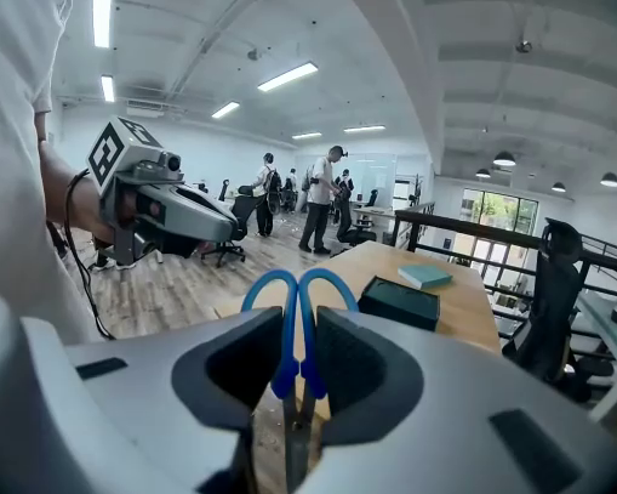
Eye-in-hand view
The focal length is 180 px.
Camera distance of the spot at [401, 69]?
That's 3 feet.
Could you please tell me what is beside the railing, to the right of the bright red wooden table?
The table is light brown, not red; a black chair is there.
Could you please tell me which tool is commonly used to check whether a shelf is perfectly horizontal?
A spirit level.
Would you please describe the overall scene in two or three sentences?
This is a wide-angle view of a bright, open office with white walls, a wood-look floor and long ceiling lights. A gripper is in the foreground near a wooden table, and another handheld device with a black-and-white marker is on the left. Several people are standing in the background among office chairs, and a dark railing runs along the right side.
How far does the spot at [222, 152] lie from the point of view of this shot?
The camera is 16 feet from the spot at [222, 152].
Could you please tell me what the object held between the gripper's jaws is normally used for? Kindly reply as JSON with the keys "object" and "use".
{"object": "scissors", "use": "cutting materials such as paper, thread or fabric"}
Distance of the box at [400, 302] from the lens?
It's 2 feet away.
